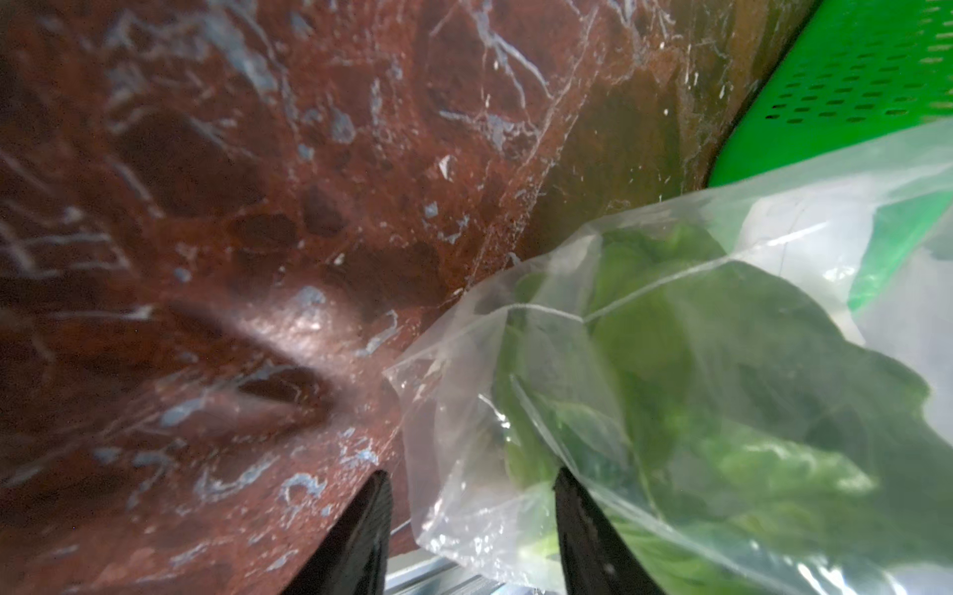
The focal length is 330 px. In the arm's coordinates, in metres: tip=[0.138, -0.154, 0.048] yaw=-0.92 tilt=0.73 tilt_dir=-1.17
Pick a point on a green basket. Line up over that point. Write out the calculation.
Green basket: pixel (861, 81)
Going straight down, the gripper lands at: (404, 396)
Error right in the image ~ 0.256 m
Error up in the image ~ 0.078 m
Image right, in the arm's axes = (cos(yaw), sin(yaw)) = (cos(-0.92), sin(-0.92)) = (0.606, -0.796)
Image up, in the arm's axes = (-sin(yaw), cos(yaw)) = (0.796, 0.606)
Move = error right * image right + error up * image up = 0.256 * (0.606, -0.796) + 0.078 * (0.796, 0.606) = (0.217, -0.157) m
Goal = tip + move = (0.138, -0.154) + (0.217, -0.157) = (0.355, -0.311) m
Distance to move = sqrt(0.217**2 + (-0.157)**2) = 0.268 m
Already lined up (within 0.02 m)? 0.268 >= 0.02, so no
